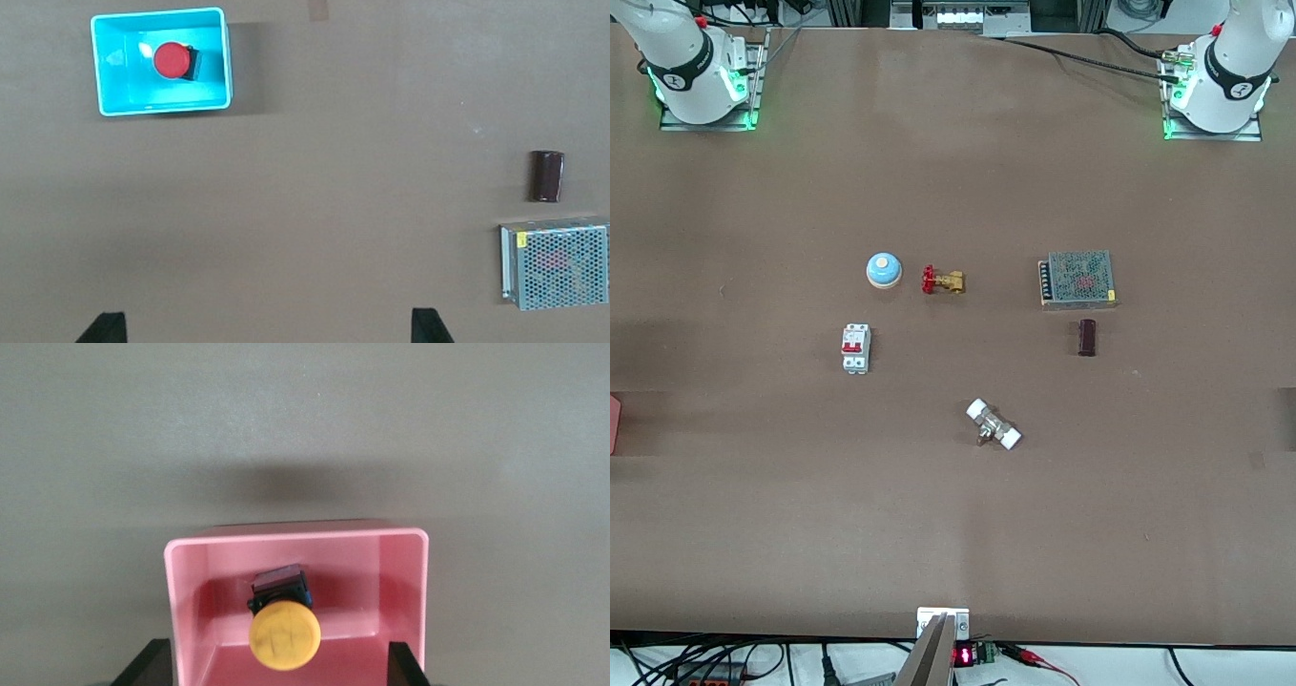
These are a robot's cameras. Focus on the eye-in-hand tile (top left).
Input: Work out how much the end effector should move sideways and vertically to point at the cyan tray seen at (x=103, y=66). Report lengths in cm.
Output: You'd go 20.9 centimeters to the left and 10.9 centimeters up.
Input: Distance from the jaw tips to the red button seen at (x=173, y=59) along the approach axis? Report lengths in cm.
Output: 35.8 centimeters from the fingertips.
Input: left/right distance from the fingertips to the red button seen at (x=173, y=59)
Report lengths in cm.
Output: Just about 12.7 centimeters to the left.
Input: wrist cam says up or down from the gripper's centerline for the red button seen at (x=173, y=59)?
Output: Up, in its own frame.
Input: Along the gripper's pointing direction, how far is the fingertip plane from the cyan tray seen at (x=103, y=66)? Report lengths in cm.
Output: 37.2 centimeters more.
